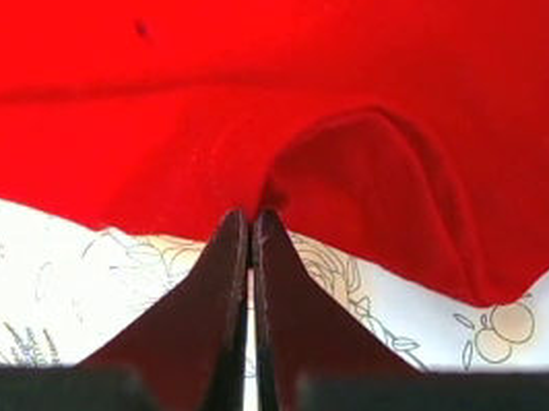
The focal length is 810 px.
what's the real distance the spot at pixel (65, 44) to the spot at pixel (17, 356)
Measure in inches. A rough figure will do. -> Straight line: 4 in.
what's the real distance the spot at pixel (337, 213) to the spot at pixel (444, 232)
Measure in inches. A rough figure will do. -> Straight line: 1 in.
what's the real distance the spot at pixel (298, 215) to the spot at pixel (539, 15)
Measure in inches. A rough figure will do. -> Straight line: 3 in.
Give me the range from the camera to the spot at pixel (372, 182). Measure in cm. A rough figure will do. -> The camera is 19 cm from the spot at pixel (372, 182).
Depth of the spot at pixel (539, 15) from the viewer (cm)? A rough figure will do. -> The camera is 18 cm from the spot at pixel (539, 15).
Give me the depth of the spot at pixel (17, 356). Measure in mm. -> The camera is 246 mm from the spot at pixel (17, 356).
